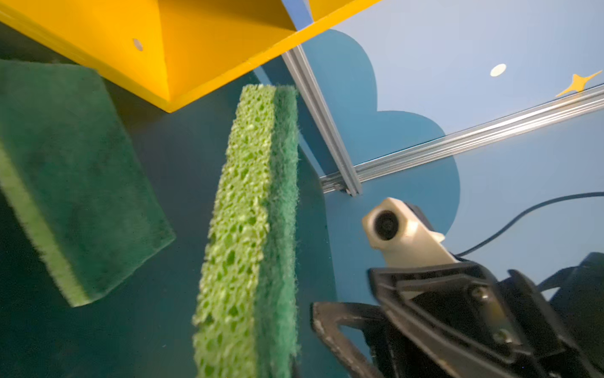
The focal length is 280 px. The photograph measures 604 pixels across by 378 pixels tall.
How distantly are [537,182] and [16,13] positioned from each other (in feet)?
2.805

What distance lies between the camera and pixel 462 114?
2.306 ft

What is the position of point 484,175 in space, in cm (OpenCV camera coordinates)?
(41.2, -2.7, 72.7)

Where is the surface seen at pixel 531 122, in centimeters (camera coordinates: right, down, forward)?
(50.4, -13.8, 72.5)

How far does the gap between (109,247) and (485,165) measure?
79.7 centimetres

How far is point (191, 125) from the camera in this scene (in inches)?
10.84

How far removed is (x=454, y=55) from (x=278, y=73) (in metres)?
0.326

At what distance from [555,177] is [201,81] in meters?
0.762

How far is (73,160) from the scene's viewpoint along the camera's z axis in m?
0.133

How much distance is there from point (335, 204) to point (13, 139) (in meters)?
0.726

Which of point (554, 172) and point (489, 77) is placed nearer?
point (489, 77)

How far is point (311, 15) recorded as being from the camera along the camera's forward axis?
19.8 centimetres

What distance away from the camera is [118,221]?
0.150 metres

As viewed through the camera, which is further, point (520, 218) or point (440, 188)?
point (440, 188)

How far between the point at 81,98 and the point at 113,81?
0.185 ft

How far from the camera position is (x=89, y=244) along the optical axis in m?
0.130

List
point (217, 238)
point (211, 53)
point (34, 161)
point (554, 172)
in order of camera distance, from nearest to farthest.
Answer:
point (217, 238), point (34, 161), point (211, 53), point (554, 172)

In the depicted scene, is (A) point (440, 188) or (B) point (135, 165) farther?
(A) point (440, 188)

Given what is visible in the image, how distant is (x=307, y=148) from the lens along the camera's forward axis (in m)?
0.704

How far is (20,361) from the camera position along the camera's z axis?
10.6 cm

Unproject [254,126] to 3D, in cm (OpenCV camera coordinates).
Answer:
(-1.9, -2.2, 10.9)

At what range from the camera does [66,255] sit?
4.72 inches

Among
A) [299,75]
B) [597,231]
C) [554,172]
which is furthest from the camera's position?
[554,172]
